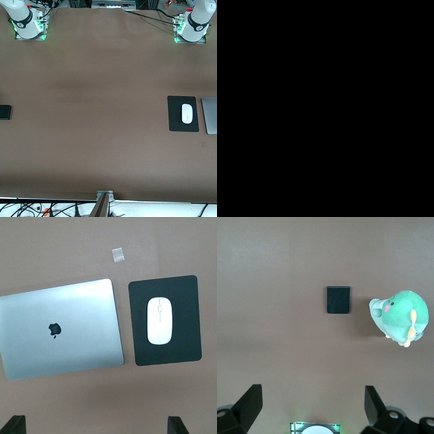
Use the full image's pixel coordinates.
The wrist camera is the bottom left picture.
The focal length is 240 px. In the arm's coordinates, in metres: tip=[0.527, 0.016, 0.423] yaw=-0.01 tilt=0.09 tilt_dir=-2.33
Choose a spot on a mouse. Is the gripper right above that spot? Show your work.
Mouse: at (160, 320)
Where the gripper would land: (118, 330)
Error right in the image ≈ 0.099 m
Error up in the image ≈ 0.020 m
Image right, in the arm's axes = (cos(yaw), sin(yaw)) = (cos(-0.01), sin(-0.01)) = (1.000, -0.010)
Image up, in the arm's axes = (-sin(yaw), cos(yaw)) = (0.010, 1.000)
Move = error right × image right + error up × image up = 0.099 × (1.000, -0.010) + 0.020 × (0.010, 1.000) = (0.099, 0.019) m
Goal = tip + move = (0.527, 0.016) + (0.099, 0.019) = (0.626, 0.035) m
Distance to move = √(0.099² + 0.019²) = 0.101 m
Lined up (within 0.02 m)? 0.101 ≥ 0.02, so no
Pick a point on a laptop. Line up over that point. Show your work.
Laptop: at (56, 329)
Where the gripper would land: (118, 330)
Error right in the image ≈ -0.151 m
Error up in the image ≈ 0.003 m
Image right, in the arm's axes = (cos(yaw), sin(yaw)) = (cos(-0.01), sin(-0.01)) = (1.000, -0.010)
Image up, in the arm's axes = (-sin(yaw), cos(yaw)) = (0.010, 1.000)
Move = error right × image right + error up × image up = -0.151 × (1.000, -0.010) + 0.003 × (0.010, 1.000) = (-0.151, 0.005) m
Goal = tip + move = (0.527, 0.016) + (-0.151, 0.005) = (0.376, 0.021) m
Distance to move = √((-0.151)² + 0.005²) = 0.151 m
Lined up to begin with (within 0.02 m)? 0.151 ≥ 0.02, so no
